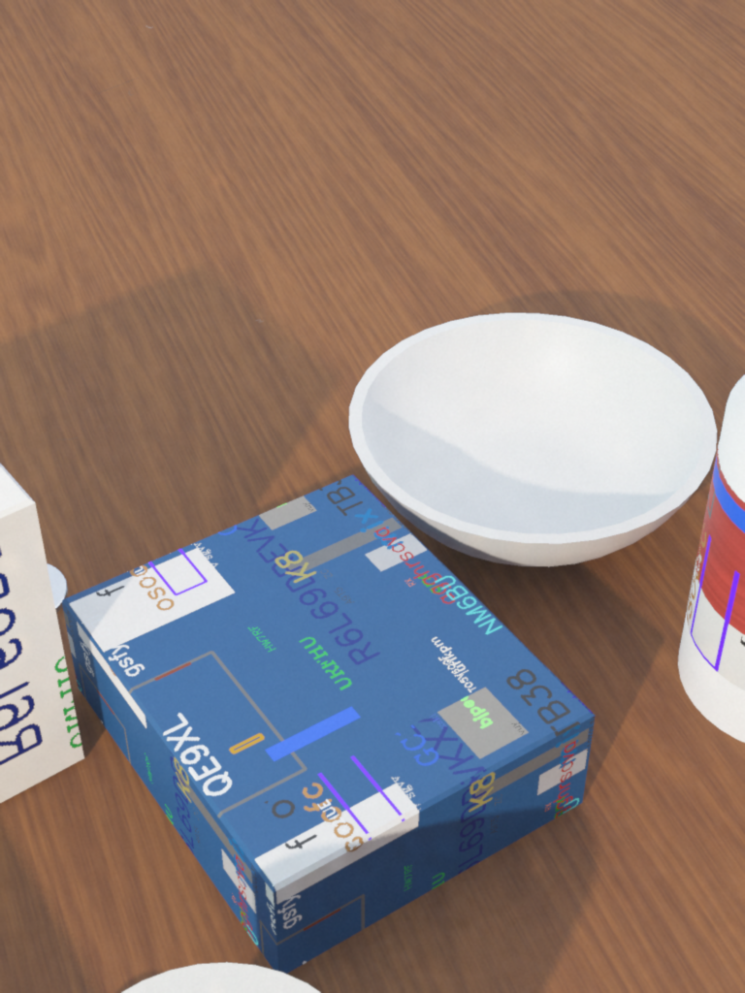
farther from lens, the bowl at (x=532, y=436) or the box at (x=326, y=715):
the bowl
camera range to the spot at pixel (x=688, y=386):
38cm
depth order the spot at pixel (x=319, y=54) vs the spot at pixel (x=492, y=339) - farther:
the spot at pixel (x=319, y=54)
lens-to-spot at pixel (x=15, y=840) distance:
31cm
depth diff the spot at pixel (x=677, y=346) - the spot at pixel (x=48, y=631):
14cm
3D dist the bowl at (x=532, y=436) to the box at (x=326, y=715):
13cm
